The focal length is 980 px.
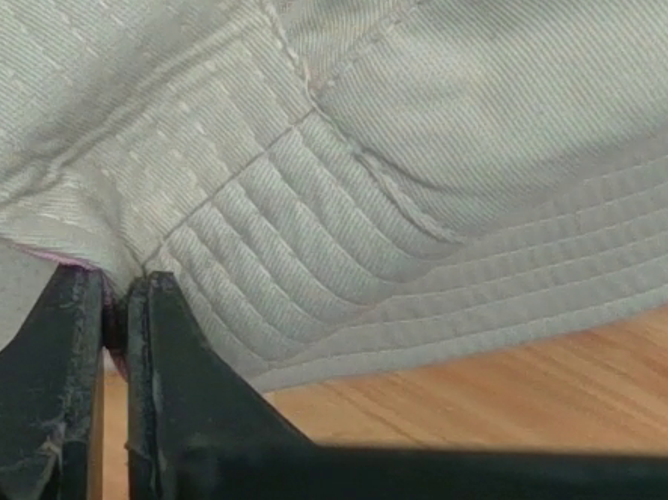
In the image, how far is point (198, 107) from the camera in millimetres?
137

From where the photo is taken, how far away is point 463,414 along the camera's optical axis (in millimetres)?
386

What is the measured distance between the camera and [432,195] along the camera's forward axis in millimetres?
138

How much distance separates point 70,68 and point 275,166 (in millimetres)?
32

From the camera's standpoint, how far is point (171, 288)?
0.137 metres

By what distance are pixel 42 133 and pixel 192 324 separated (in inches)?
1.41

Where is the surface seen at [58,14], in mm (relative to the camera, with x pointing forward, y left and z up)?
(130, 38, 33)

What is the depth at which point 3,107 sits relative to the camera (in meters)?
0.130

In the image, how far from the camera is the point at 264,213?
138 millimetres

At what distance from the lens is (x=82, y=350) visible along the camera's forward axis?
0.108 m

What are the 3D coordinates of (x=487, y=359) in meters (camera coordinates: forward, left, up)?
(0.395, -0.056, -0.041)

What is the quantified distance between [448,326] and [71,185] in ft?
0.264

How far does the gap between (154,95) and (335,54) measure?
0.086ft

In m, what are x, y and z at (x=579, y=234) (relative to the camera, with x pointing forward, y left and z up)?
(0.188, -0.043, 0.003)

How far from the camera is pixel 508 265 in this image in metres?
0.184

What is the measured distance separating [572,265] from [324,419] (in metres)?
0.190

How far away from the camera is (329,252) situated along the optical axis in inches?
5.50

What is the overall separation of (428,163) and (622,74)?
26 mm
